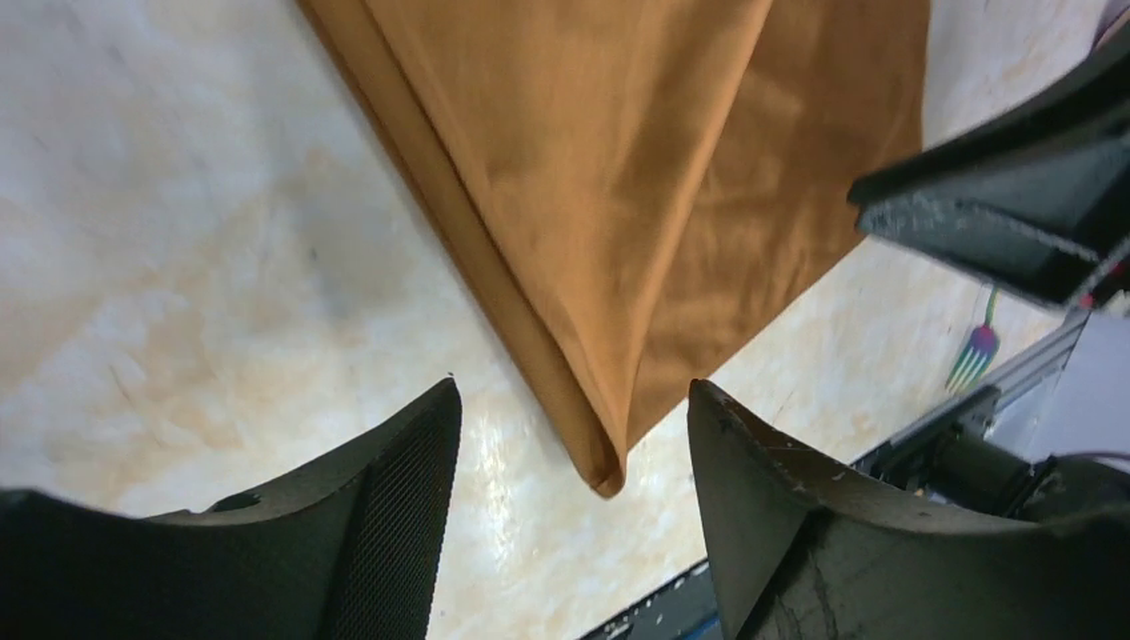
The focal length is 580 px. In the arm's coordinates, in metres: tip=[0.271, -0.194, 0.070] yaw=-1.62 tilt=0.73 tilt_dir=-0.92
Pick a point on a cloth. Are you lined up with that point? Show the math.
Cloth: pixel (633, 140)
Going straight down, the gripper lands at: (482, 322)
Gap right in the picture ≈ 0.059 m
Gap up in the picture ≈ 0.054 m
Picture right, in the arm's axes = (cos(yaw), sin(yaw)) = (cos(-1.62), sin(-1.62)) = (-0.049, -0.999)
Picture up, in the arm's axes = (-sin(yaw), cos(yaw)) = (0.999, -0.049)
Move = gap right · picture right + gap up · picture up = 0.059 · (-0.049, -0.999) + 0.054 · (0.999, -0.049) = (0.051, -0.062) m
Goal = tip + move = (0.271, -0.194) + (0.051, -0.062) = (0.322, -0.256) m
Distance to move = √(0.051² + (-0.062)²) = 0.080 m
Lined up (within 0.02 m)? 0.080 ≥ 0.02, so no
